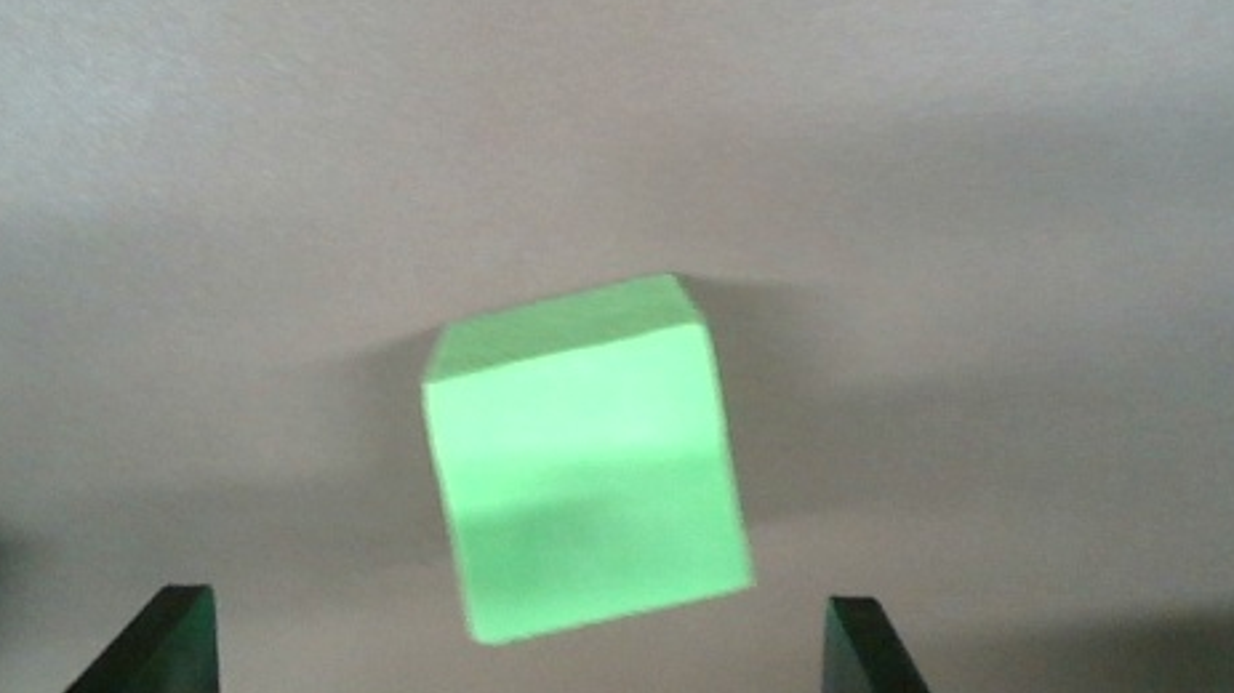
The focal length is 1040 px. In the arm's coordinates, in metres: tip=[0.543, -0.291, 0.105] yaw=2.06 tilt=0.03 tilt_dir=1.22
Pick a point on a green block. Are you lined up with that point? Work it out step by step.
Green block: at (574, 417)
Going straight down, the gripper lands at: (531, 529)
Error right in the image ≈ 0.010 m
Error up in the image ≈ 0.024 m
Image right, in the arm's axes = (cos(yaw), sin(yaw)) = (cos(2.06), sin(2.06)) = (-0.470, 0.883)
Image up, in the arm's axes = (-sin(yaw), cos(yaw)) = (-0.883, -0.470)
Move = error right × image right + error up × image up = 0.010 × (-0.470, 0.883) + 0.024 × (-0.883, -0.470) = (-0.026, -0.002) m
Goal = tip + move = (0.543, -0.291) + (-0.026, -0.002) = (0.517, -0.293) m
Length of the move = √((-0.026)² + (-0.002)²) = 0.026 m
Lined up (within 0.02 m)? 0.026 ≥ 0.02, so no
